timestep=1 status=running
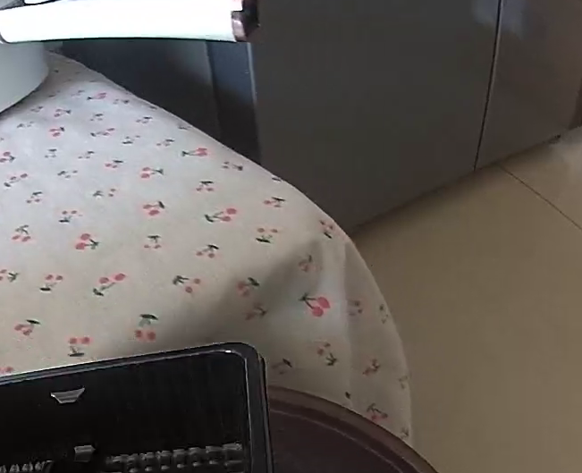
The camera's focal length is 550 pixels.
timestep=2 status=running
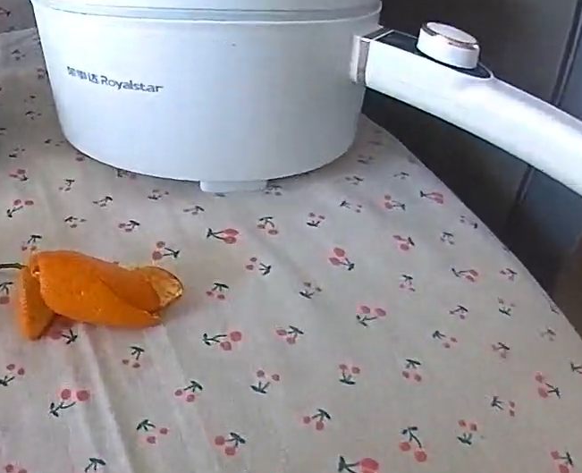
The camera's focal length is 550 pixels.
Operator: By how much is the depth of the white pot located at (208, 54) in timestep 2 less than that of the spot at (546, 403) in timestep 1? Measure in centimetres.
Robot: 31.3
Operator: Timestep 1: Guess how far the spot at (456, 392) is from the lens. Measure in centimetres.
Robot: 59.0
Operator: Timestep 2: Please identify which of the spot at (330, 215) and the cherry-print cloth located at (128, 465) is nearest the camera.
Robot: cherry-print cloth located at (128, 465)
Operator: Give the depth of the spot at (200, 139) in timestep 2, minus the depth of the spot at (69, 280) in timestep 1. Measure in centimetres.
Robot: 4.2
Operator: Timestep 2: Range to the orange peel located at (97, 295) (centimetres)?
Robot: 23.0
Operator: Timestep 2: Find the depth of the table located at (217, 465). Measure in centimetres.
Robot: 19.9
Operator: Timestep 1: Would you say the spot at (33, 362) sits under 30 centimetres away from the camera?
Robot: Yes
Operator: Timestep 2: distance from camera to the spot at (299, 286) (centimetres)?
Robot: 28.5
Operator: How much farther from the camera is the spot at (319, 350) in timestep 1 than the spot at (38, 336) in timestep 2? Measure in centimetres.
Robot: 7.9
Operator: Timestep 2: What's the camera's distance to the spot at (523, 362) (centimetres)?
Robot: 27.0
